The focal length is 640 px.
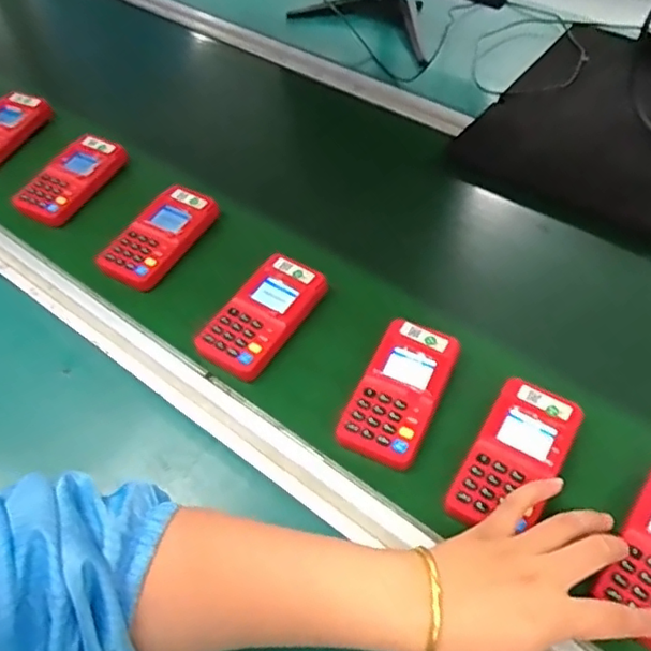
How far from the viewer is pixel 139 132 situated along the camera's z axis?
48.39 inches

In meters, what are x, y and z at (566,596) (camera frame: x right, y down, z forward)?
(0.142, 0.160, 0.379)

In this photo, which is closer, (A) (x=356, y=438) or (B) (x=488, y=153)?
(A) (x=356, y=438)

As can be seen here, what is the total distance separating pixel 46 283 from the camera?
61.1cm

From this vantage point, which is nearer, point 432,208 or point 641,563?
point 641,563

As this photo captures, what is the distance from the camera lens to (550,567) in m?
0.385

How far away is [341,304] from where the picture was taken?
595 millimetres

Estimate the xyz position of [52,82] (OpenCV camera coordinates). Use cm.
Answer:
(-48.4, -43.1, 113.1)

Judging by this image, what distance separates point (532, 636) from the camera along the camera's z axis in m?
0.369

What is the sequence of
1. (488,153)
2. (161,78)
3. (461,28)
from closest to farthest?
(488,153), (461,28), (161,78)

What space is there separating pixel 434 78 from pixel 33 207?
1.587ft

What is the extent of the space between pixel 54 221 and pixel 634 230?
58.1 centimetres

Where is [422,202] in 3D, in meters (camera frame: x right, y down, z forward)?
(0.106, -0.135, 0.700)

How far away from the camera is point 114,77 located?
3.637ft

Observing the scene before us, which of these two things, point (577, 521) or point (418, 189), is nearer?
point (577, 521)

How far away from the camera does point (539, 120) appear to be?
2.306ft

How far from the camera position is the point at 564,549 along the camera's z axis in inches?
15.44

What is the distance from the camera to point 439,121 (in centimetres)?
73.7

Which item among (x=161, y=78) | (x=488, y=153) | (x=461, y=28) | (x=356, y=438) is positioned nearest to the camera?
(x=356, y=438)

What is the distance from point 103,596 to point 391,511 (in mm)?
209

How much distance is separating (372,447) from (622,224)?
356 mm

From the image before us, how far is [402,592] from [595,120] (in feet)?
1.818

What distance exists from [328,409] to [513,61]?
0.531 meters
